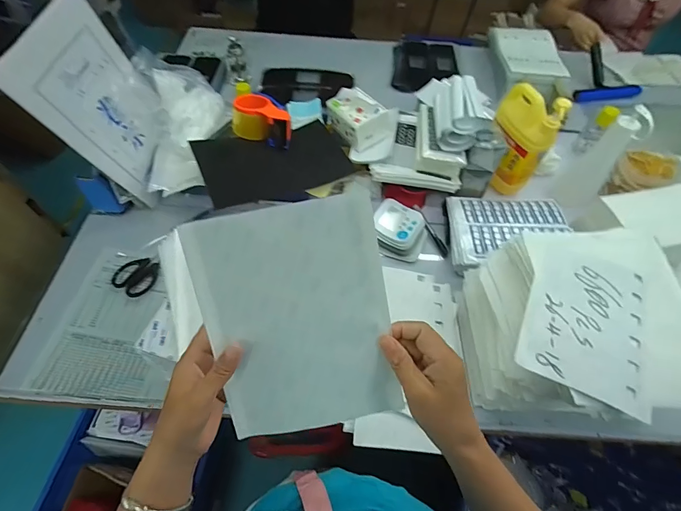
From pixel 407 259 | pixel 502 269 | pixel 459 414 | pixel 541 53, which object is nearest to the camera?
pixel 459 414

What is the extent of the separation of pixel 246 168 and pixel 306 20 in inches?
36.06

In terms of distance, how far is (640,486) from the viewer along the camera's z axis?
85.3cm

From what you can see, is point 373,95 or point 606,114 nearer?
point 606,114

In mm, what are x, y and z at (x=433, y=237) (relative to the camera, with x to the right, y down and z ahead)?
(205, -40, 786)

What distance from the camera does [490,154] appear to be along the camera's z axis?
73.6cm

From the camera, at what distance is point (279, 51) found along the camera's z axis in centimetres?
111.2

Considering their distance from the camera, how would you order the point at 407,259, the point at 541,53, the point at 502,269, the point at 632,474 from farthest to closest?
the point at 541,53
the point at 632,474
the point at 407,259
the point at 502,269

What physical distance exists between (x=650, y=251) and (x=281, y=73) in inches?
37.19

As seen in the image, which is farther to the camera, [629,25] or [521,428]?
[629,25]

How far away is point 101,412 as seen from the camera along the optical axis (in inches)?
40.67

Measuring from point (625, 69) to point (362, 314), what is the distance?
1.422m

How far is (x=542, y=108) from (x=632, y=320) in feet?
1.440

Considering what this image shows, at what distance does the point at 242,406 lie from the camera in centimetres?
36.1

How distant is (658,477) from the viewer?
82.8cm

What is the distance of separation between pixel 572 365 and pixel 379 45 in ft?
3.548

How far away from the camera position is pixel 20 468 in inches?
55.50

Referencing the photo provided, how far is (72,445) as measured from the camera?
98.8cm

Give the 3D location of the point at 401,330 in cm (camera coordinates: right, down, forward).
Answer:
(6.0, 7.4, 35.2)

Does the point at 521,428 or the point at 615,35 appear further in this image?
the point at 615,35

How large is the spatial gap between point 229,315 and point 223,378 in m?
0.059

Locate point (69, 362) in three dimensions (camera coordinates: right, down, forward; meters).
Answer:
(-0.465, 0.183, 0.614)

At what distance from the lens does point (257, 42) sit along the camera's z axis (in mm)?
1104
